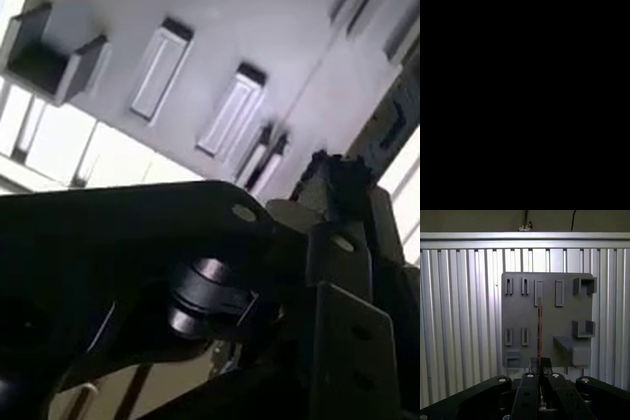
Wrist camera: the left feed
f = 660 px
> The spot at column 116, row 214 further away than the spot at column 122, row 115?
Nope
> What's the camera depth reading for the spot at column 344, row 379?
~7.8cm
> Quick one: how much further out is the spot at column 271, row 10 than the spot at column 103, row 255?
~26.8cm
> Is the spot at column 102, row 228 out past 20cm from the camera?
Nope
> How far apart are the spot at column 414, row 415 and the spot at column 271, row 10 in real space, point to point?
~30.1cm
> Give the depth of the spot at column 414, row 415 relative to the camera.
~9.0cm
